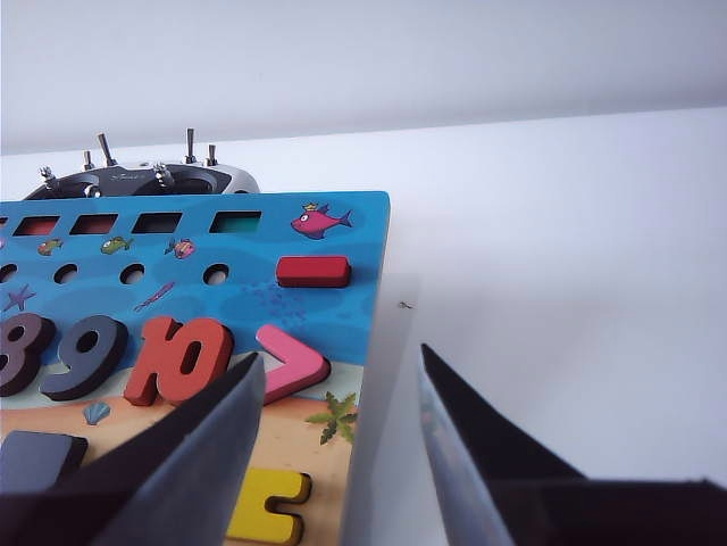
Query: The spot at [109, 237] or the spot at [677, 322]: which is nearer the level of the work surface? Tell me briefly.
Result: It's the spot at [677, 322].
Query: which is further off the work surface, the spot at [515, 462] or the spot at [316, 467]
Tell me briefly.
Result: The spot at [515, 462] is higher.
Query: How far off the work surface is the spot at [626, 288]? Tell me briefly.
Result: It's 0.0 cm up.
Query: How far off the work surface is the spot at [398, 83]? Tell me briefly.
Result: Its height is 3.7 cm.
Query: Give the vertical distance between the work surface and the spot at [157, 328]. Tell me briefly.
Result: It's 5.0 cm up.
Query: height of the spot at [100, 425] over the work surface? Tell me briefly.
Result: Its height is 3.0 cm.
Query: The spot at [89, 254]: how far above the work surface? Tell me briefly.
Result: Its height is 5.9 cm.
